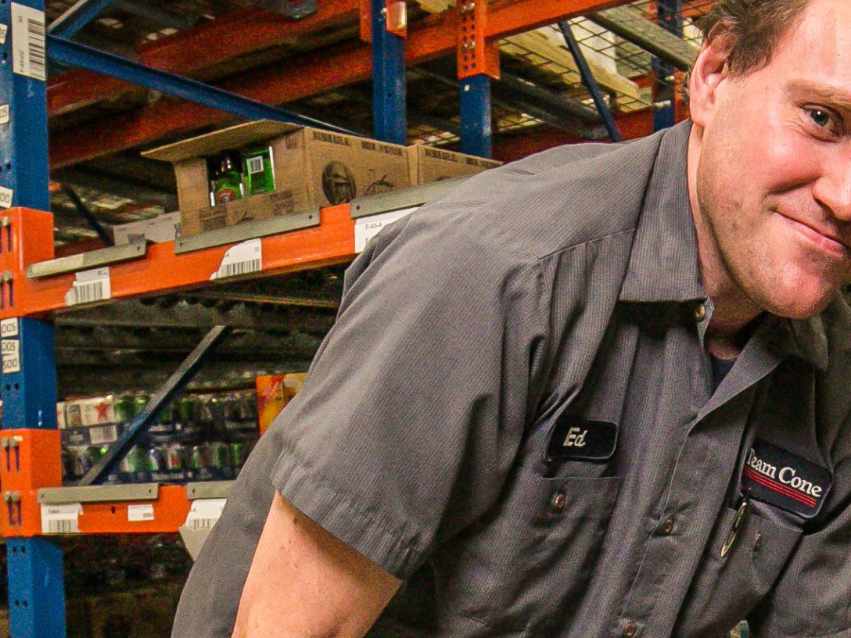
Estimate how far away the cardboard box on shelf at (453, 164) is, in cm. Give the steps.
Edges: (410, 173), (499, 163)
Actual span ~ 21.4 cm
Span in pixels = sqrt((499 - 410)**2 + (173 - 163)**2) = 90 px
Focal length ~ 1240 px
Distance from the camera = focal length * actual span / span in pixels = 1240 * 21.4 / 90 = 294.8 cm
